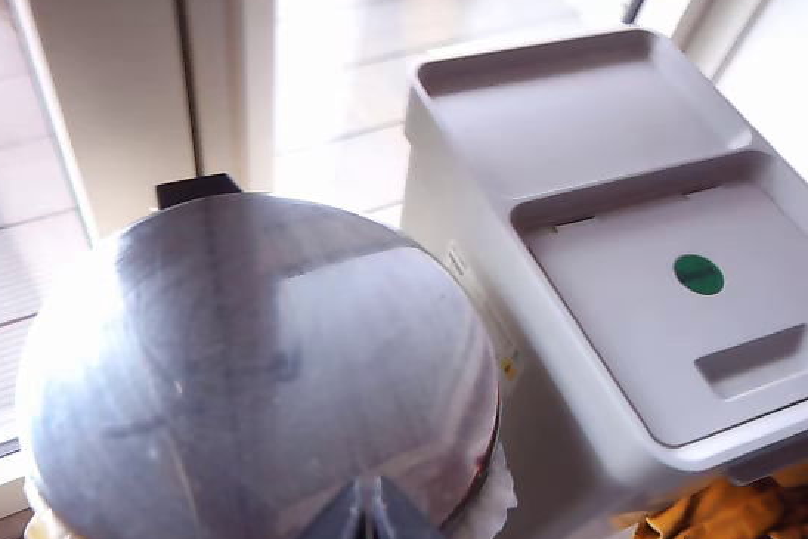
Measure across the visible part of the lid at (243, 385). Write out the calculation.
True size ≈ 27.7 cm
Edge pixels: (33, 458), (472, 307)
Size in the image = √((472 - 33)² + (458 - 307)²) = 464 px
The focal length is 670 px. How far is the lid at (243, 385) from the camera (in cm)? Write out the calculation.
Distance = focal length × true size / size in the image = 670 × 27.7 / 464 = 40.0 cm
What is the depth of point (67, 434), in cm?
36.4
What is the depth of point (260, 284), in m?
0.435
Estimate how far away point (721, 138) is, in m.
0.537
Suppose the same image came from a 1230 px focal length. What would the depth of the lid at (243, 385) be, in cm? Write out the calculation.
Distance = focal length × true size / size in the image = 1230 × 27.7 / 464 = 73.4 cm
